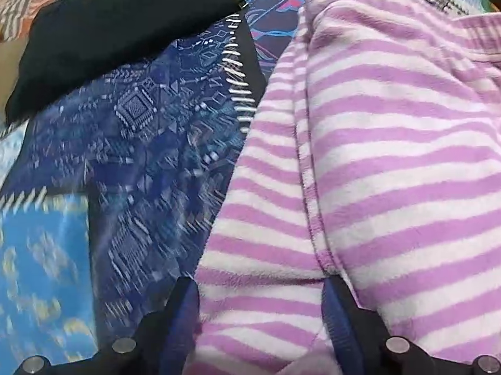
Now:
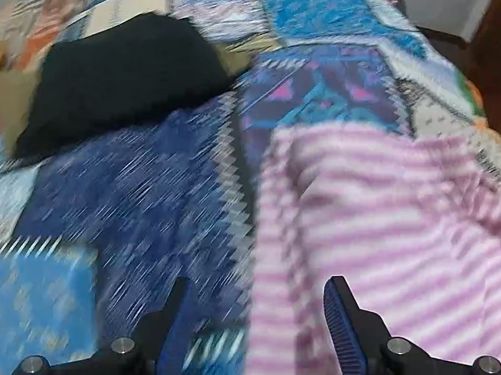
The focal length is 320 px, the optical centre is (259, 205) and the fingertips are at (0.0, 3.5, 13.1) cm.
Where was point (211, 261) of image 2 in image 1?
[224, 186]
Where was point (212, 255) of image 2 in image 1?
[225, 180]
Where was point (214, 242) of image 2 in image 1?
[226, 164]
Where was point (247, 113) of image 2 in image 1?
[258, 23]
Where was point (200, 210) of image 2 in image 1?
[209, 129]
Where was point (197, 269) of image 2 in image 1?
[210, 196]
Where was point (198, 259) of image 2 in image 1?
[209, 185]
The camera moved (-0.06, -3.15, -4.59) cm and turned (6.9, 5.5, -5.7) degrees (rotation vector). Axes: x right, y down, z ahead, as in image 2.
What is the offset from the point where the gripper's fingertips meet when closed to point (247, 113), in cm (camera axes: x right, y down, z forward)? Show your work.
Match in image 1: (258, 23)
Lens distortion: too large to triangulate
Depth ≈ 28.4 cm
Right of the camera ≈ -1.1 cm
Down from the camera ≈ -8.5 cm
From the fingertips = (right, down, depth) − fingertips = (-1.1, -8.5, 28.4) − (0.0, 3.5, 13.1) = (-1.1, -12.0, 15.3) cm
Between the fingers? no
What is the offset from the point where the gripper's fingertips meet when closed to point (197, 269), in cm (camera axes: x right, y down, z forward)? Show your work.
Match in image 1: (210, 196)
Lens distortion: small
Without the rotation = (210, 196) rotated by (-6.9, -5.5, 5.7) degrees = (177, 228)
Parallax in y = 228 − 269 = -41 px
Pixels from centre = 228 − 205 = 23 px
Depth = (focal length × move down − pixels from centre × move ahead) ÷ parallax = (320 × (-3.15) − 23 × (-4.59)) ÷ (-41) = (-1008 − (-105.57)) ÷ (-41) = -902.43 ÷ (-41) = 22.0 cm
Right of the camera ≈ -4.4 cm
Down from the camera ≈ 4.5 cm
From the fingertips = (right, down, depth) − fingertips = (-4.4, 4.5, 22.0) − (0.0, 3.5, 13.1) = (-4.4, 1.0, 8.9) cm
Between the fingers? no
